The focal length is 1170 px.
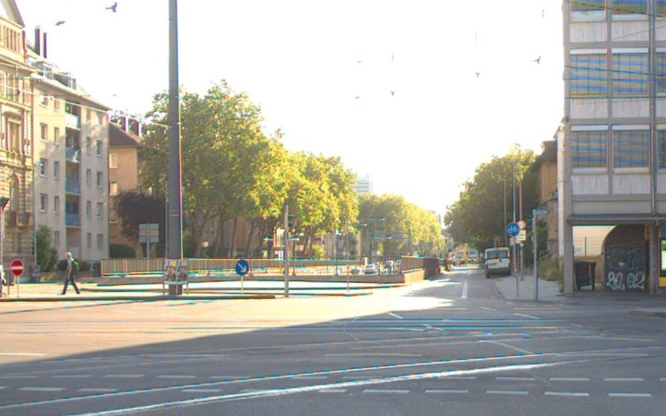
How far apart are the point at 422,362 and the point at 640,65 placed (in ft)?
112

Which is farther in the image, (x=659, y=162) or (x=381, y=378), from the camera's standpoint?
(x=659, y=162)

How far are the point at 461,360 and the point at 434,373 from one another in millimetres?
2148

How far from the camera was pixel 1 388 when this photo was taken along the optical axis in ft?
47.4

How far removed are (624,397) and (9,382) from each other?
778 centimetres

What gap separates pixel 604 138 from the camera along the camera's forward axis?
160 feet

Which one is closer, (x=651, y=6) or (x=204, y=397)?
(x=204, y=397)

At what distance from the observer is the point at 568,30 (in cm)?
4923

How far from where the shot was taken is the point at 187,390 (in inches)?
555

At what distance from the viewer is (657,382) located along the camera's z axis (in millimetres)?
13946

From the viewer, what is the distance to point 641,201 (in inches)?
1905

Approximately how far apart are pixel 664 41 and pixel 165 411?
133 feet

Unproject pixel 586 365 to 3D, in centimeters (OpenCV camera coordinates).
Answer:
(356, 212, 1624)

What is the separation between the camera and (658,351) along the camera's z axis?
59.9 feet

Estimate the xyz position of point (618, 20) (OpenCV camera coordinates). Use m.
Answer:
(12.06, -7.63, 48.91)

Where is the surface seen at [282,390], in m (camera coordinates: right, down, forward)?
(-0.57, 1.99, 13.60)

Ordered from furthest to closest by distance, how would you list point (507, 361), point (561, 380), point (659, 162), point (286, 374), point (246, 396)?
point (659, 162)
point (507, 361)
point (286, 374)
point (561, 380)
point (246, 396)

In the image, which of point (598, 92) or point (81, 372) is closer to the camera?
point (81, 372)

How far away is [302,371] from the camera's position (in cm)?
1623

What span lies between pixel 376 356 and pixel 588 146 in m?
32.2

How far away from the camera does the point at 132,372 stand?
54.5 ft

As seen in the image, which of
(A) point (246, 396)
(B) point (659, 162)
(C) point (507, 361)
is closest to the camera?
(A) point (246, 396)

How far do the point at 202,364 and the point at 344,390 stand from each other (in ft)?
15.8
